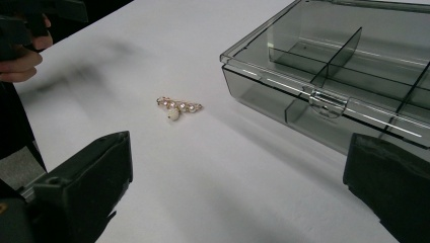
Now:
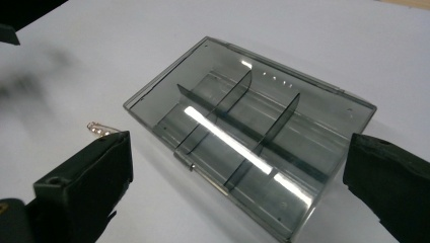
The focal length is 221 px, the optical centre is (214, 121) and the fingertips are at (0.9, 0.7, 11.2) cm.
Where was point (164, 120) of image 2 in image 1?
[251, 92]
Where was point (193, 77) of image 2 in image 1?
[284, 43]
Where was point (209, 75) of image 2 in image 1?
[298, 45]
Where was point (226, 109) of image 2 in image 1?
[332, 73]
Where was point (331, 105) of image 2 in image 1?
out of view
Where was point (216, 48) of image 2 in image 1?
[316, 6]
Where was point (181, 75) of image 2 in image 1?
[276, 35]
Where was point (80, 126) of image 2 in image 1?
[146, 103]
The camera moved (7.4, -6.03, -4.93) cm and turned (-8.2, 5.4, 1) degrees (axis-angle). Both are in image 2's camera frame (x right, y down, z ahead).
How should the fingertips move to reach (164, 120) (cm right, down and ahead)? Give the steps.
Match in image 1: (251, 92)
Lens distortion: small
Without the rotation = (251, 92) rotated by (8.2, -5.4, -1) degrees = (230, 59)
Disparity in x = 230 - 164 = 66 px
Pixels from centre = 230 - 214 = 16 px
Depth = (focal length * move right - pixels from centre * move ahead) / disparity = (221 * 7.4 - 16 * (-4.93)) / 66 = (1635.4 - (-78.88)) / 66 = 1714.28 / 66 = 26.0 cm
Right of the camera = (x - centre x) * depth / focal length = (164 - 214) * 26.0 / 221 = -5.9 cm
Down from the camera = (y - centre y) * depth / focal length = (120 - 121) * 26.0 / 221 = -0.1 cm
From the fingertips = (right, down, depth) - fingertips = (-5.9, -0.1, 26.0) - (0.9, 0.7, 11.2) = (-6.8, -0.8, 14.8) cm
If I closed now, would that point be between the fingertips? no
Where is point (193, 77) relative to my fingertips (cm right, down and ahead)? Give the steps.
Match in image 1: (284, 43)
Lens distortion: small
Without the rotation = (284, 43) rotated by (8.2, -5.4, -1) degrees = (264, 7)
Disparity in x = 264 - 193 = 71 px
Pixels from centre = 264 - 214 = 50 px
Depth = (focal length * move right - pixels from centre * move ahead) / disparity = (221 * 7.4 - 50 * (-4.93)) / 71 = (1635.4 - (-246.5)) / 71 = 1881.9 / 71 = 26.5 cm
Right of the camera = (x - centre x) * depth / focal length = (193 - 214) * 26.5 / 221 = -2.5 cm
Down from the camera = (y - centre y) * depth / focal length = (77 - 121) * 26.5 / 221 = -5.3 cm
From the fingertips = (right, down, depth) - fingertips = (-2.5, -5.3, 26.5) - (0.9, 0.7, 11.2) = (-3.4, -6.0, 15.3) cm
If I closed now, would that point be between the fingertips? no
